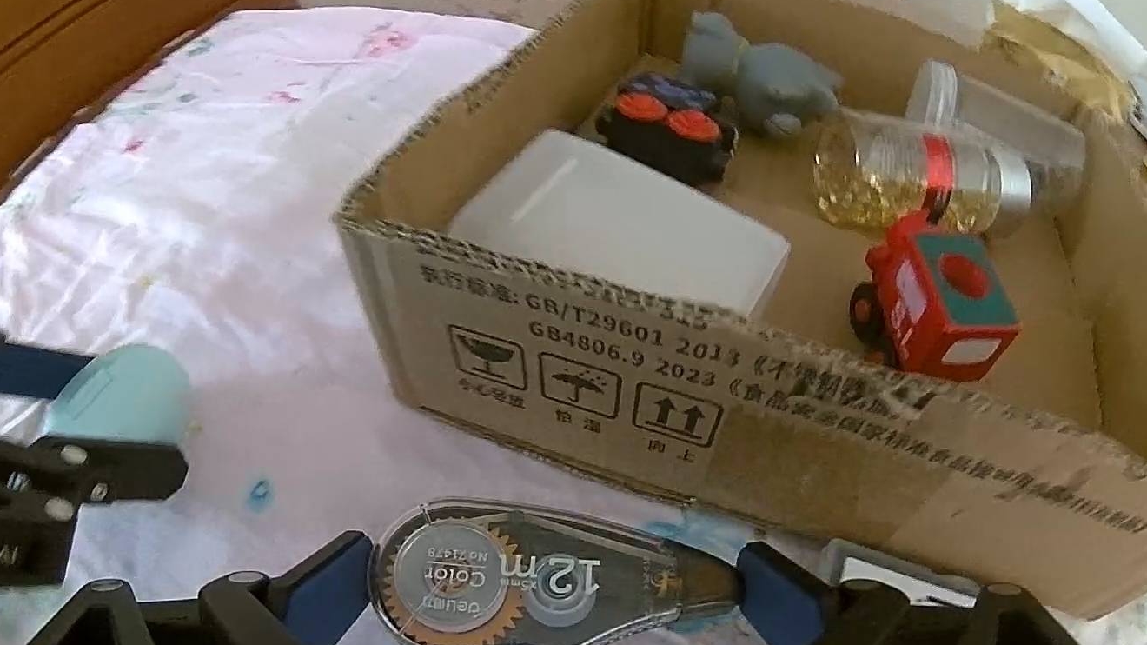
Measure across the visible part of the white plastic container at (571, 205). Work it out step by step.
Real size ~ 8.6 cm
Edges: (490, 181), (786, 261)
Size in pixels = sqrt((786 - 490)**2 + (261 - 181)**2) = 307 px
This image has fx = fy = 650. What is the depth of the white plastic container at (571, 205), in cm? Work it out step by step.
Distance from the camera = focal length * real size / size in pixels = 650 * 8.6 / 307 = 18.2 cm
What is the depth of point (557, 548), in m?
0.132
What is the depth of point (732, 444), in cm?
14.9
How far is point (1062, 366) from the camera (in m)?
0.195
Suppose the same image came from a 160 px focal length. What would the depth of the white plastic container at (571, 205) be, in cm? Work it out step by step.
Distance from the camera = focal length * real size / size in pixels = 160 * 8.6 / 307 = 4.5 cm
